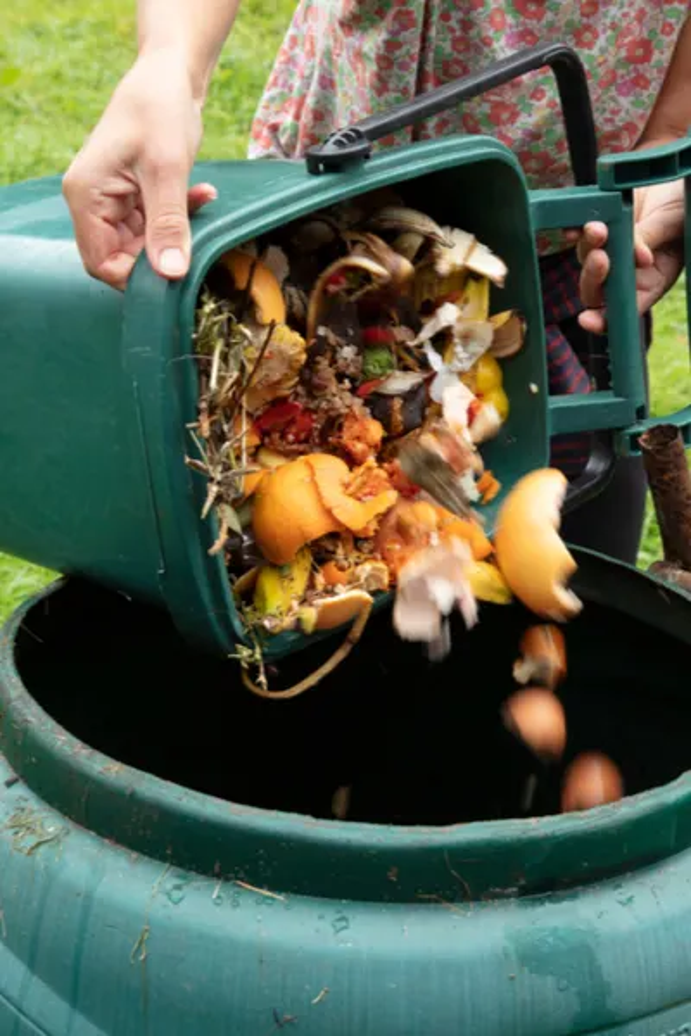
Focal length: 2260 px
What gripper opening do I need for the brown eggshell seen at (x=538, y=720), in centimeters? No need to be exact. around 3 cm
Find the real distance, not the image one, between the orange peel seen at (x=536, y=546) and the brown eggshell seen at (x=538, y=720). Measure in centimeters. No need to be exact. around 19 cm
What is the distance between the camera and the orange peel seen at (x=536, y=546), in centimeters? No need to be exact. around 123 cm
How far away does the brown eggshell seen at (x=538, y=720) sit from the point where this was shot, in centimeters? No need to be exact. around 139 cm
